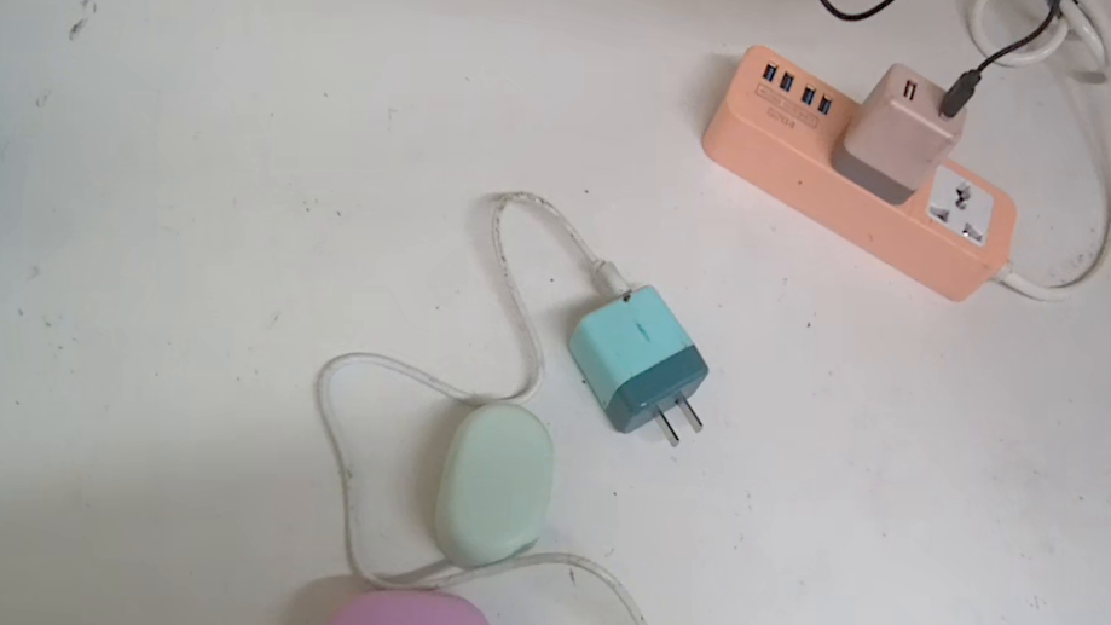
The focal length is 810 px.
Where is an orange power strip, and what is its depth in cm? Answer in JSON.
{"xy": [780, 120], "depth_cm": 38.5}
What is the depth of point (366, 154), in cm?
35.1
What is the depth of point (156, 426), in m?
0.29
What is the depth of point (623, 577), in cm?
31.7
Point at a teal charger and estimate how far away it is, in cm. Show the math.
Pixel: (635, 352)
Edge pixels: (597, 400), (693, 343)
Span in pixels = √((693 − 597)² + (400 − 343)²) = 112 px
Actual span ≈ 4.5 cm
Distance = focal length × actual span / span in pixels = 810 × 4.5 / 112 = 32.5 cm
